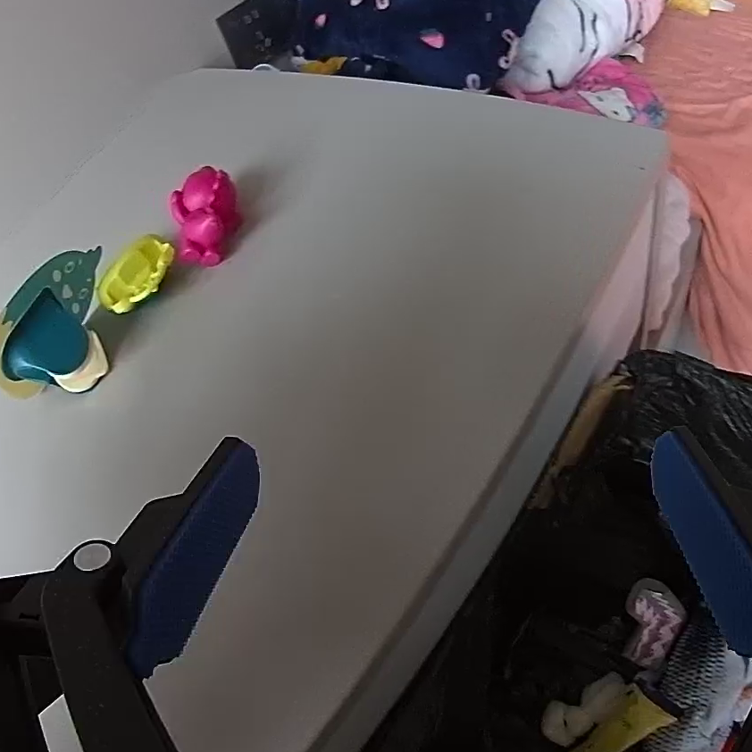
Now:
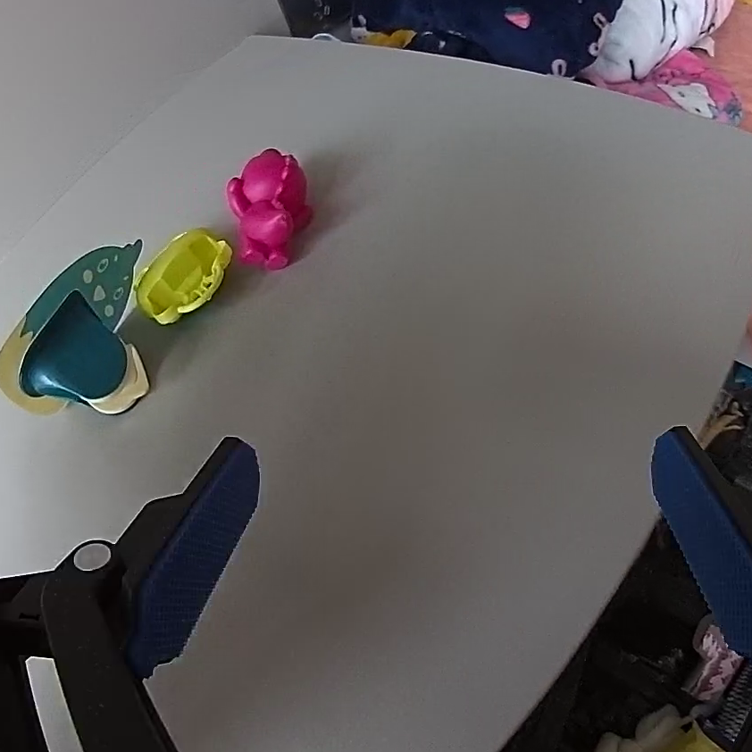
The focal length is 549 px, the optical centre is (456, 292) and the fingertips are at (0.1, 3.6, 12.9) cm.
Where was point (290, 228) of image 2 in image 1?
[220, 230]
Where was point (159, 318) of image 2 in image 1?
[115, 308]
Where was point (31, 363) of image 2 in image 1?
[11, 347]
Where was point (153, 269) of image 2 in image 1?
[110, 269]
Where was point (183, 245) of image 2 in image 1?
[135, 248]
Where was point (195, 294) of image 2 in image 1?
[143, 286]
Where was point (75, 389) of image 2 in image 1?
[47, 368]
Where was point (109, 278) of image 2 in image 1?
[75, 278]
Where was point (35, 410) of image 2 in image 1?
[14, 393]
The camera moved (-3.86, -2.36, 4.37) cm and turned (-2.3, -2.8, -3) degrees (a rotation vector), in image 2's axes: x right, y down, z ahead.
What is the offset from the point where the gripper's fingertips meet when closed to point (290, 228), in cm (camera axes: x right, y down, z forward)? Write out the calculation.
Same point in image 1: (220, 230)
Lens distortion: too large to triangulate
Depth by eye ≈ 24.9 cm
Right of the camera ≈ -7.8 cm
Down from the camera ≈ -3.0 cm
Offset = (right, down, depth) − fingertips = (-7.8, -3.0, 24.9) − (0.1, 3.6, 12.9) = (-7.9, -6.6, 12.0) cm
Between the fingers? no
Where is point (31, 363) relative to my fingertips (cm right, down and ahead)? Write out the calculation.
Same point in image 1: (11, 347)
Lens distortion: too large to triangulate
Depth by eye ≈ 19.4 cm
Right of the camera ≈ -19.5 cm
Down from the camera ≈ 3.2 cm
Offset = (right, down, depth) − fingertips = (-19.5, 3.2, 19.4) − (0.1, 3.6, 12.9) = (-19.6, -0.4, 6.5) cm
Between the fingers? no
